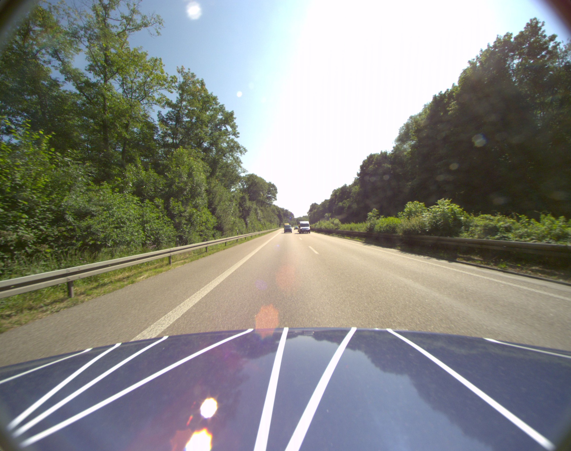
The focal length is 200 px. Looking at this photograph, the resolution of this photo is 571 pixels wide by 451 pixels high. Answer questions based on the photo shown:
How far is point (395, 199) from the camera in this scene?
149 ft

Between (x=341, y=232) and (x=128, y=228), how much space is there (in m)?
21.5

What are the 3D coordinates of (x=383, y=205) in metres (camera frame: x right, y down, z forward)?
(25.90, -6.02, 53.60)

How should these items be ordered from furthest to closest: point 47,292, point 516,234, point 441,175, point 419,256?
point 441,175 > point 419,256 > point 516,234 > point 47,292

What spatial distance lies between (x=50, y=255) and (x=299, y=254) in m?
9.81

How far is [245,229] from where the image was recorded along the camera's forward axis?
1290 inches

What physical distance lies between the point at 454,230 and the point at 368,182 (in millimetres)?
48912

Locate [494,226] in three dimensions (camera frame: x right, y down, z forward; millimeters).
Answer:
(7816, -37, 7531)

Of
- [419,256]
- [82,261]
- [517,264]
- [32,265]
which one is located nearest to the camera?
[32,265]

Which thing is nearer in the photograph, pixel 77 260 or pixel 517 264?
pixel 517 264

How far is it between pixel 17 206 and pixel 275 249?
11348 millimetres

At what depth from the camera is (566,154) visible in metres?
19.6

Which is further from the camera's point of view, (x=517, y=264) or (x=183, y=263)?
(x=183, y=263)

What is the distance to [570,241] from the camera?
526 cm

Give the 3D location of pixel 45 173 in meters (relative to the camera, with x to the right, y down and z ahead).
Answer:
(-8.38, -1.87, 6.96)

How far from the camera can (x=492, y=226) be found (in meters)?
7.58

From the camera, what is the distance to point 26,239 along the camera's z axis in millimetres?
5780

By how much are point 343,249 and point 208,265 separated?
8.25m

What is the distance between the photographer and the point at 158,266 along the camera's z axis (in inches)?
347

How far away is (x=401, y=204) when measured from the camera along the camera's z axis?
41.3 m

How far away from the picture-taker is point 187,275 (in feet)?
24.2

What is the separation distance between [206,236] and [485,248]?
17.7 m
